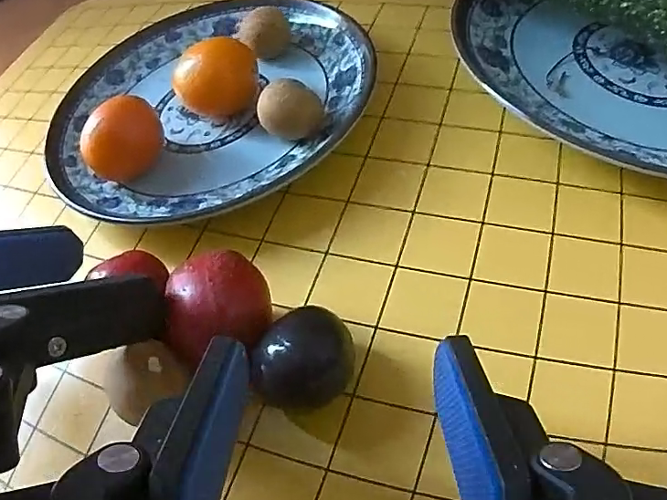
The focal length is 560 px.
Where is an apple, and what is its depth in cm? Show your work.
Position in the image: (217, 292)
Endpoints: (166, 321), (267, 285)
Size in pixels = sqrt((267 - 166)**2 + (321 - 285)**2) = 107 px
Physical size ~ 2.9 cm
Distance from the camera = focal length * physical size / size in pixels = 560 * 2.9 / 107 = 15.2 cm
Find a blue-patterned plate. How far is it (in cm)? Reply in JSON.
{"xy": [213, 168], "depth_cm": 21.2}
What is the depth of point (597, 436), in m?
0.13
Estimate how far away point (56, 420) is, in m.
0.15
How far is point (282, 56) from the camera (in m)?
0.25
